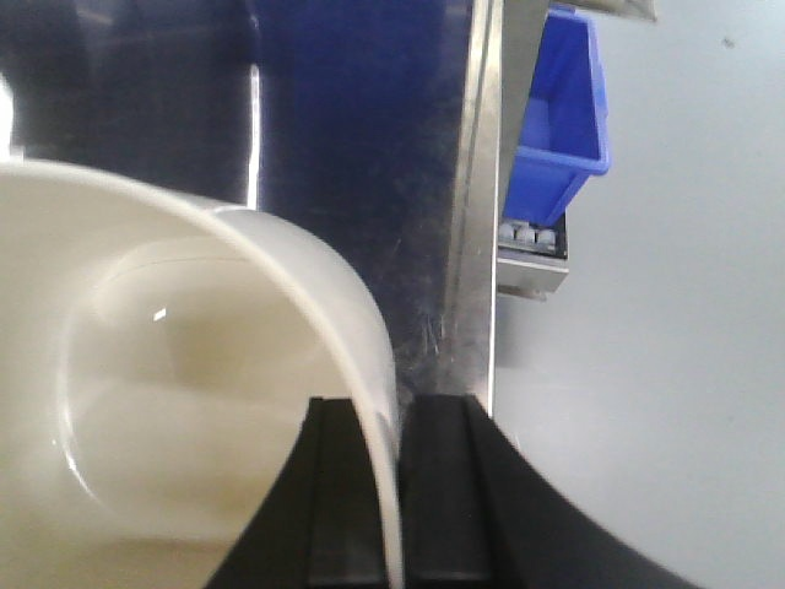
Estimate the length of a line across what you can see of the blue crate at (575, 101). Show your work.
True size ~ 38.0 cm
Edges: (548, 225), (593, 25)
Size in the image = sqrt((593 - 548)**2 + (225 - 25)**2) = 205 px
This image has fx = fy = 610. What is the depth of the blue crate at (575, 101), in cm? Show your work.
Depth = focal length * true size / size in the image = 610 * 38.0 / 205 = 113.1 cm
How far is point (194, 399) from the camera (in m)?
0.196
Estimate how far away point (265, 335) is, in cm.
18.7
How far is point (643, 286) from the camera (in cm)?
126.0
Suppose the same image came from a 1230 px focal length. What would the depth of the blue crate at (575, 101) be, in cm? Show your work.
Depth = focal length * true size / size in the image = 1230 * 38.0 / 205 = 228.0 cm
